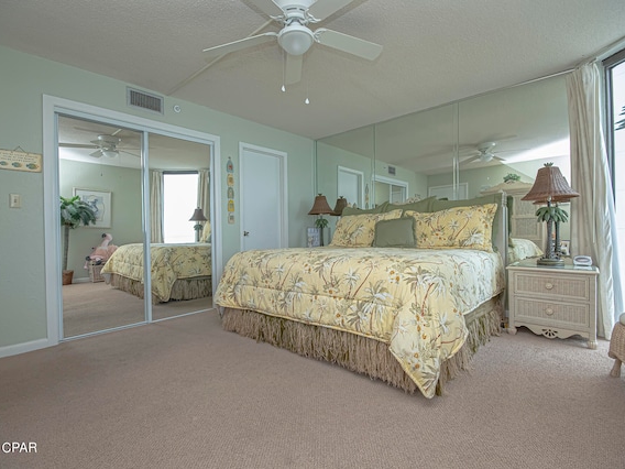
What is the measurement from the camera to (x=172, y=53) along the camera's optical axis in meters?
2.60

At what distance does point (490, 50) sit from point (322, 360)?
2.86 m

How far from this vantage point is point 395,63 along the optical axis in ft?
9.18

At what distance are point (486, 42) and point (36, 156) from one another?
151 inches

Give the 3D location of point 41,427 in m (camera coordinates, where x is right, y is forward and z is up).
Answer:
(-1.29, 1.44, -0.92)

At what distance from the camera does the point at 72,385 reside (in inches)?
73.1

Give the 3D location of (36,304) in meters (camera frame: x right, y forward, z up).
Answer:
(-2.31, 2.54, -0.58)

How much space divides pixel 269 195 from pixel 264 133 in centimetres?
89

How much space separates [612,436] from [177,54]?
368 cm

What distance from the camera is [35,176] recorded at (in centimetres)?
255

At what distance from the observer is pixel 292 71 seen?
7.81ft

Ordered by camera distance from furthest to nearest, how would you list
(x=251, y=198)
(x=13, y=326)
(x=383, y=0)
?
(x=251, y=198), (x=13, y=326), (x=383, y=0)

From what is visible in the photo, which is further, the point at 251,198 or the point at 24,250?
the point at 251,198

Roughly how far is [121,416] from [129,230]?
2.14 m

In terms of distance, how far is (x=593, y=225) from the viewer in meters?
2.69

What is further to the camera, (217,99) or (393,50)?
(217,99)

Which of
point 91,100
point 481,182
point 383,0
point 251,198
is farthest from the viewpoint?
point 251,198

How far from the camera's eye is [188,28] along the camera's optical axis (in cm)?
228

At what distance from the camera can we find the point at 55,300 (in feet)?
8.64

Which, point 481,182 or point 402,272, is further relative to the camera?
point 481,182

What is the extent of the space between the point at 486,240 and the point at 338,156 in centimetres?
277

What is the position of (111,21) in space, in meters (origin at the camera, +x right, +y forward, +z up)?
(-1.44, 2.19, 1.53)

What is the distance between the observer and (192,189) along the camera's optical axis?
3.64 meters
